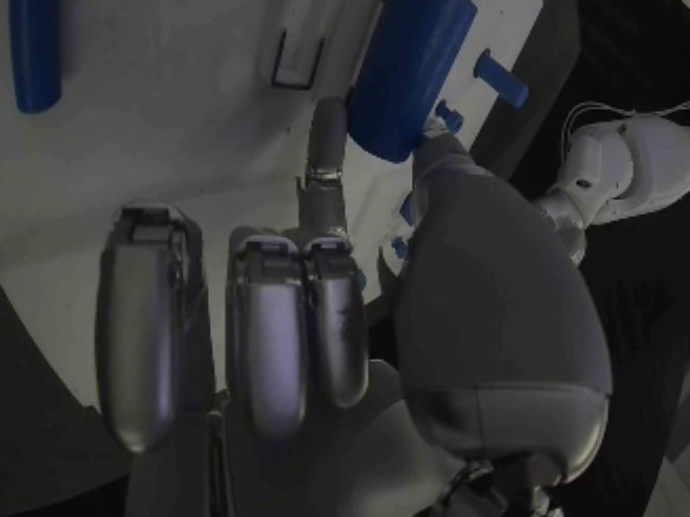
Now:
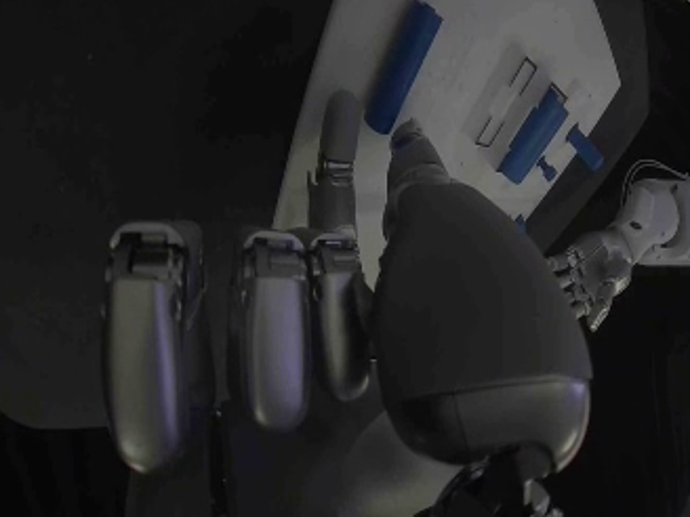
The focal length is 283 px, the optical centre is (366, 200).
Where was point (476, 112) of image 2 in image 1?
[266, 31]
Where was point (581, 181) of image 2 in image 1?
[512, 136]
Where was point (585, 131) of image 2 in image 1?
[505, 63]
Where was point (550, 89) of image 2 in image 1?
out of view
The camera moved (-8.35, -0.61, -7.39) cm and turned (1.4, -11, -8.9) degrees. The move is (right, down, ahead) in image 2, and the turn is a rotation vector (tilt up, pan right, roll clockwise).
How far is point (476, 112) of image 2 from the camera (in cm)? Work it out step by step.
In image 1: (266, 31)
Lens distortion: too large to triangulate
Estimated depth ≈ 17.6 cm
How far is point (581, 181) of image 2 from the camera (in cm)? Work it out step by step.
In image 1: (512, 136)
Lens distortion: too large to triangulate
Estimated depth ≈ 45.7 cm
